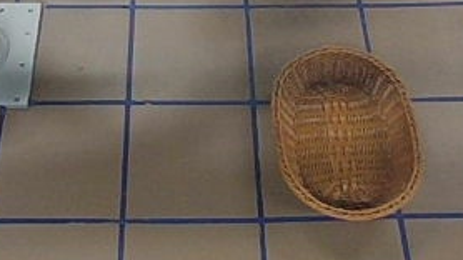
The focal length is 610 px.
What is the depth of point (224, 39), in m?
1.25
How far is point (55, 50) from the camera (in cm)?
124.7
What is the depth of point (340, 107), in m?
1.15
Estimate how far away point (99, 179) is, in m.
1.10
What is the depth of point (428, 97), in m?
1.18
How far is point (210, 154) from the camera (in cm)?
112.4
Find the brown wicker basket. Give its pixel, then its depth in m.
(348, 132), 1.119 m
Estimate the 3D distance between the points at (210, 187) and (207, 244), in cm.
10.5
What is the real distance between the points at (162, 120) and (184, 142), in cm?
6.2
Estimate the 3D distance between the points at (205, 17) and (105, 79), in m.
0.25
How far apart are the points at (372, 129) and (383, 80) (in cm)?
9.3
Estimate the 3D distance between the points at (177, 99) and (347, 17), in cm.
40.2
